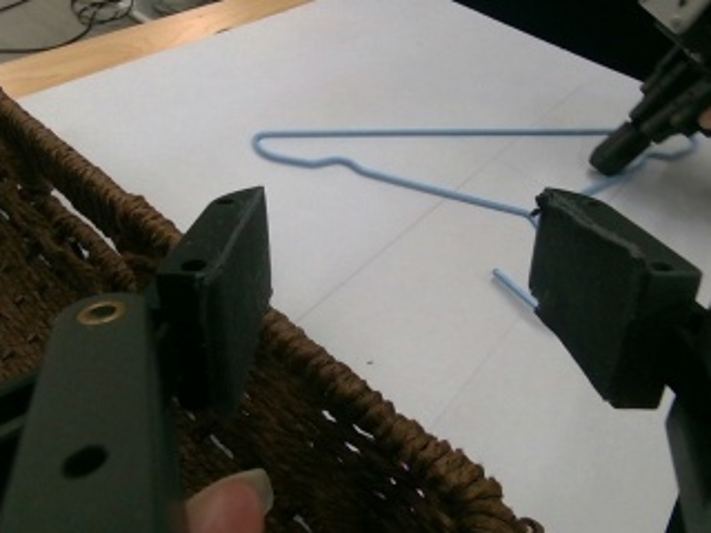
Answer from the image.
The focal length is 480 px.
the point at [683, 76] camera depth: 0.337 m.
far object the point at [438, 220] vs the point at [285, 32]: The point at [285, 32].
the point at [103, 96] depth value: 0.391 m.
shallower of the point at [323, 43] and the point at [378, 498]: The point at [378, 498].
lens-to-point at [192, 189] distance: 0.331 m.
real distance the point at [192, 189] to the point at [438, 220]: 0.170 m.
